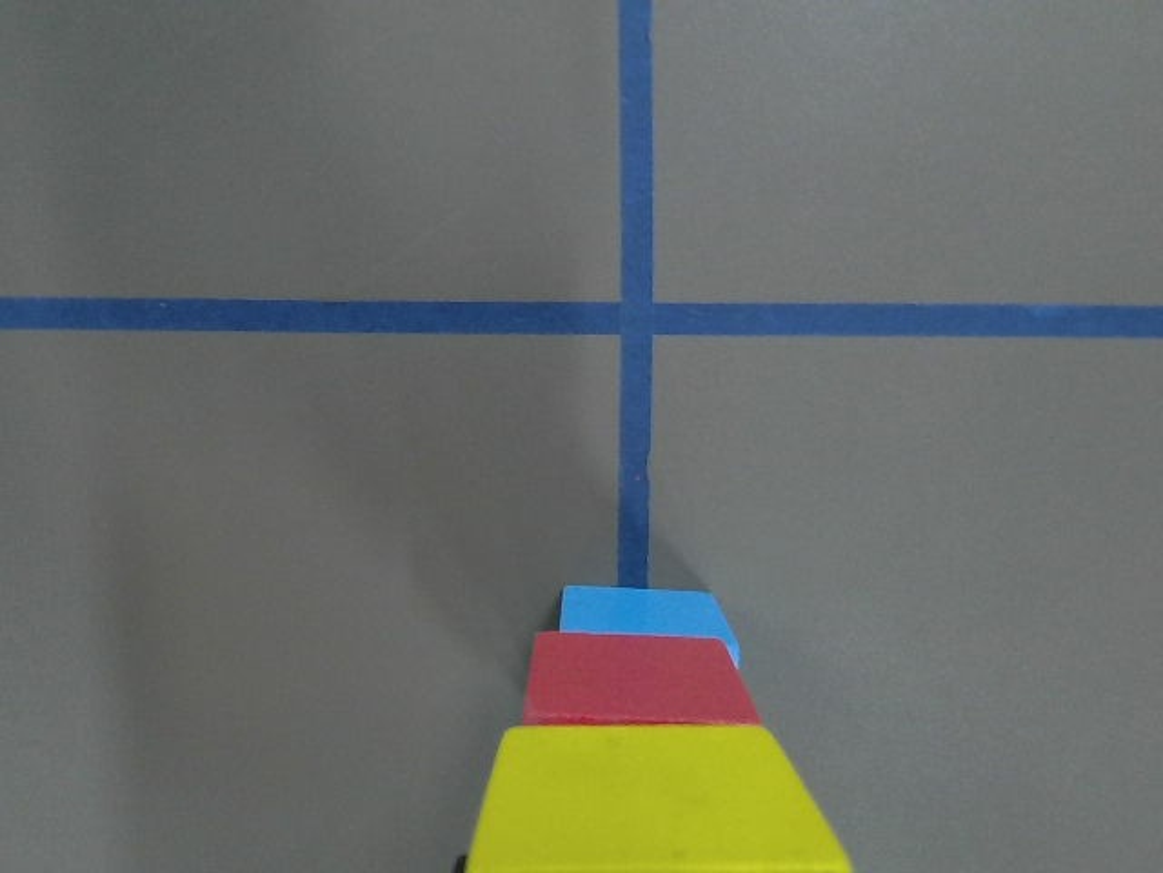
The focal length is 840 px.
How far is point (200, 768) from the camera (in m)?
0.279
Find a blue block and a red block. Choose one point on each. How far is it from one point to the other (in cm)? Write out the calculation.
Blue block: at (591, 610), depth: about 25.0 cm
Red block: at (587, 677), depth: about 17.9 cm
Difference across the image: about 0.2 cm
Depth difference = 25.0 - 17.9 = 7.1 cm
Total distance = sqrt(difference across the image^2 + depth difference^2) = sqrt(0.2^2 + 7.1^2) = 7.1 cm
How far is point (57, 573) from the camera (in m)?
0.272
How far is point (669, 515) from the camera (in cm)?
26.8
